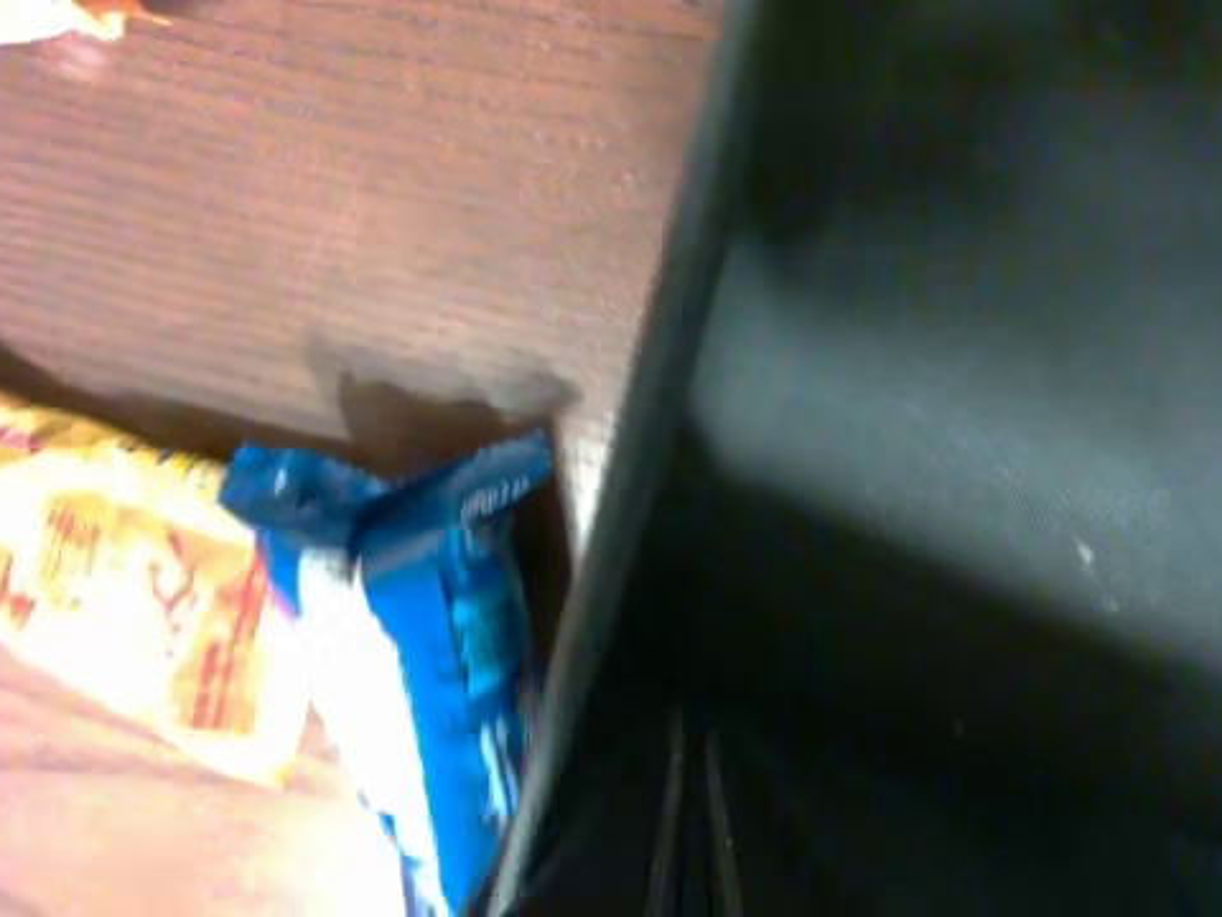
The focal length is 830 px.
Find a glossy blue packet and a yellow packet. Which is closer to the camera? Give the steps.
Glossy blue packet: at (385, 551), depth ≈ 14.0 cm
Yellow packet: at (52, 533), depth ≈ 16.2 cm
Compare the depths: 14.0 < 16.2
Closer: glossy blue packet
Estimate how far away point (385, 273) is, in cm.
16.4
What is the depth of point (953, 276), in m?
0.14
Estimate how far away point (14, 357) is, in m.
0.18
